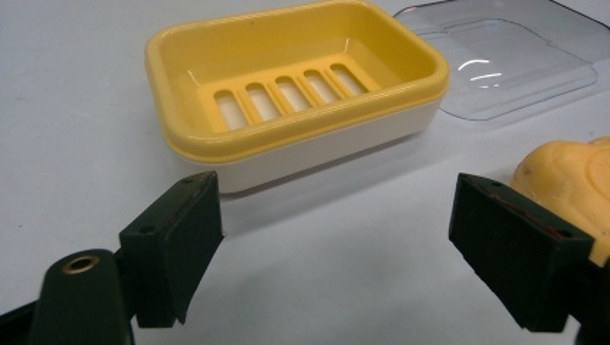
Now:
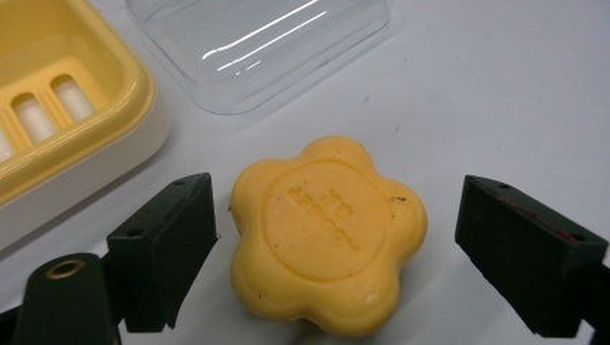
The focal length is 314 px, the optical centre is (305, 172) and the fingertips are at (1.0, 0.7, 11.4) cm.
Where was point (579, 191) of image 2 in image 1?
out of view
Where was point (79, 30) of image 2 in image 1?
[361, 35]
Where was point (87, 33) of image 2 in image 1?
[376, 36]
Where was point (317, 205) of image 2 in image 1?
out of view
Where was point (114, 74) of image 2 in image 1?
[401, 65]
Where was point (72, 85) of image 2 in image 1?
[342, 72]
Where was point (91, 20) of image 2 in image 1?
[395, 25]
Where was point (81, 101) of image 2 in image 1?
[351, 84]
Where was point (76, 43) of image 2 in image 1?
[352, 45]
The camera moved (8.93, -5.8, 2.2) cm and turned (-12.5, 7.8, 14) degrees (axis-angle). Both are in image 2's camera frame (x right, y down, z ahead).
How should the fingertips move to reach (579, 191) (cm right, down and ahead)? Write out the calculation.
In image 1: out of view, so can't triangulate
Depth ≈ 13.5 cm
Right of the camera = (x − centre x) × depth / focal length = (579 − 305) × 13.5 / 314 = 11.8 cm
Down from the camera = (y − centre y) × depth / focal length = (191 − 172) × 13.5 / 314 = 0.8 cm
Offset = (right, down, depth) − fingertips = (11.8, 0.8, 13.5) − (1.0, 0.7, 11.4) = (10.8, 0.1, 2.1) cm
Would closing now pinch that exact spot? no
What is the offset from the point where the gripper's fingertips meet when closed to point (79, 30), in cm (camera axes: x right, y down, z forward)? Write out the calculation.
In image 1: (361, 35)
Lens distortion: small
Corrected for the turn = (361, 35) rotated by (12.5, -7.8, -14) degrees = (274, -60)
Shift in x = 274 − 79 = 195 px
Pixels from centre = 274 − 305 = -31 px
Depth = (focal length × move right − pixels from centre × move ahead) / shift = (314 × 8.93 − (-31) × 2.2) / 195 = (2804.02 − (-68.2)) / 195 = 2872.22 / 195 = 14.7 cm
Right of the camera = (x − centre x) × depth / focal length = (79 − 305) × 14.7 / 314 = -10.6 cm
Down from the camera = (y − centre y) × depth / focal length = (30 − 172) × 14.7 / 314 = -6.6 cm
Offset = (right, down, depth) − fingertips = (-10.6, -6.6, 14.7) − (1.0, 0.7, 11.4) = (-11.6, -7.3, 3.3) cm
Would closing now pinch that exact spot? no
